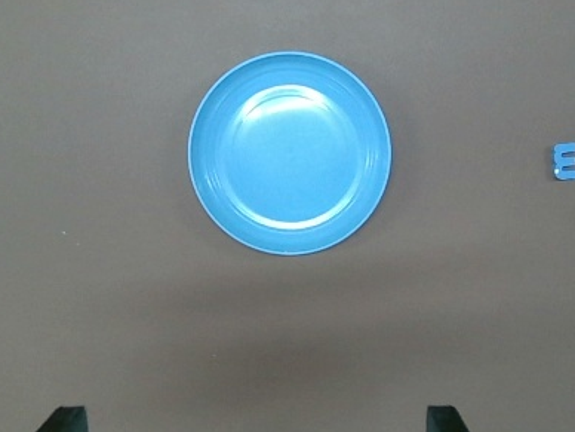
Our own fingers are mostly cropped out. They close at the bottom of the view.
[request] How should I move — left/right, up/down — so the gripper aims at the blue plate located at (x=288, y=140) (centimetres)? Reply in plain English.
[reply] Aligning the claw with the blue plate located at (x=288, y=140) in the gripper's own frame takes 0.3 cm to the right and 8.8 cm up.
[request] Robot, how far forward along the tool axis is the blue plate located at (x=288, y=140) from your fingertips (centimetres)? Reply in plain English.
[reply] In the gripper's forward direction, the gap from the tips to the blue plate located at (x=288, y=140) measures 42.0 cm.
